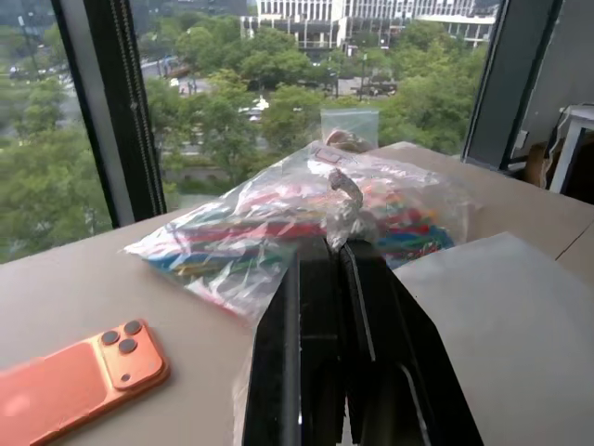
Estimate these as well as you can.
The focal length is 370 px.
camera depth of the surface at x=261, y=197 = 45 cm
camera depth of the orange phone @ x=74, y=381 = 26 cm
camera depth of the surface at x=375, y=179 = 51 cm
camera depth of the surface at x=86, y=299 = 34 cm
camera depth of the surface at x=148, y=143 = 100 cm
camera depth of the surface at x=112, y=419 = 24 cm
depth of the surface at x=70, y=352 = 28 cm
